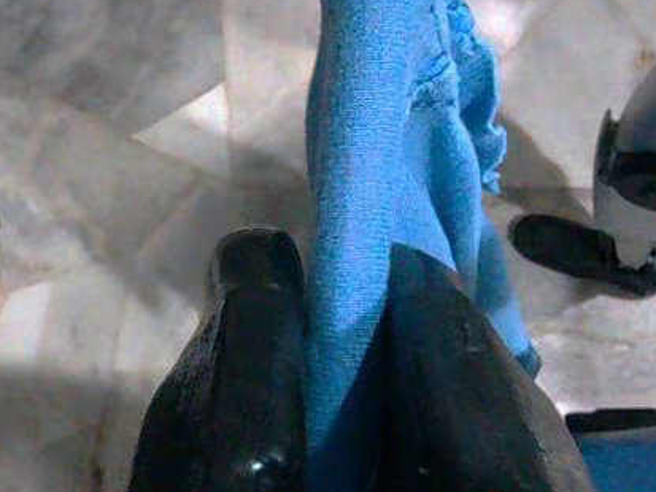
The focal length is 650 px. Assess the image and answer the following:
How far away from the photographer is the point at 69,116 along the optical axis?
0.98m

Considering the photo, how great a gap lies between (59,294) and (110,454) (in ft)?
0.78

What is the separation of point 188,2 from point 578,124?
0.61m

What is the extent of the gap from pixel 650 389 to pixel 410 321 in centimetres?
80.6

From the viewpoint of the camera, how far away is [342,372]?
71mm

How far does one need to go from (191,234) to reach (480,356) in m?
0.86

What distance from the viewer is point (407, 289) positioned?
0.08 meters

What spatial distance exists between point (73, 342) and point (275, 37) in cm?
53.8

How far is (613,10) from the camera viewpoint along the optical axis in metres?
0.93

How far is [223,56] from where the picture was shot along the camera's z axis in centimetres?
97.2

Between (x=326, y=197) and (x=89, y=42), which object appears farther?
(x=89, y=42)

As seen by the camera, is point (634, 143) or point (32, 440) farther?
point (32, 440)

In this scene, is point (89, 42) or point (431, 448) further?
point (89, 42)

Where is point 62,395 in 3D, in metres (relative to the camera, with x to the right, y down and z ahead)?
(-0.368, 0.208, 0.871)

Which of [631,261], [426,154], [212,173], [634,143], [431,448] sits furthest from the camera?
[212,173]

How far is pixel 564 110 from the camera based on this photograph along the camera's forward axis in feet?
2.93

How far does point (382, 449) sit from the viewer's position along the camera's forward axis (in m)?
0.07

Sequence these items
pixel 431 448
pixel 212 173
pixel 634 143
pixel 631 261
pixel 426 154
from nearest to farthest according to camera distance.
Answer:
1. pixel 431 448
2. pixel 426 154
3. pixel 634 143
4. pixel 631 261
5. pixel 212 173

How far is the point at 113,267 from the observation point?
907 millimetres

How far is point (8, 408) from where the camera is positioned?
2.875 ft

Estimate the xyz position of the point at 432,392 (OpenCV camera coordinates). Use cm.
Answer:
(1.0, 1.4, 6.5)

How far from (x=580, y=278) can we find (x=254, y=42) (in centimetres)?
57.1

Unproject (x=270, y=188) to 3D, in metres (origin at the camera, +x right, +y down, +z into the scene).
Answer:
(-0.082, -0.082, 0.911)
